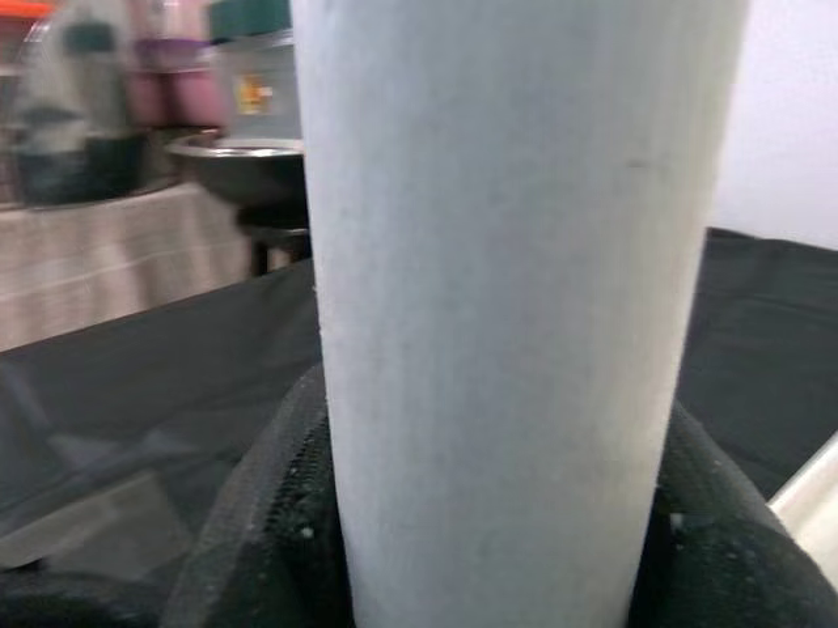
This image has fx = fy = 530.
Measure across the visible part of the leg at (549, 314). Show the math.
True size ~ 4.0 cm
Edges: (320, 314), (689, 314)
Apparent size = 689 - 320 = 369 px
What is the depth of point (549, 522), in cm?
5.4
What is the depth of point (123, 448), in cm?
27.2
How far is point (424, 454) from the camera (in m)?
0.05
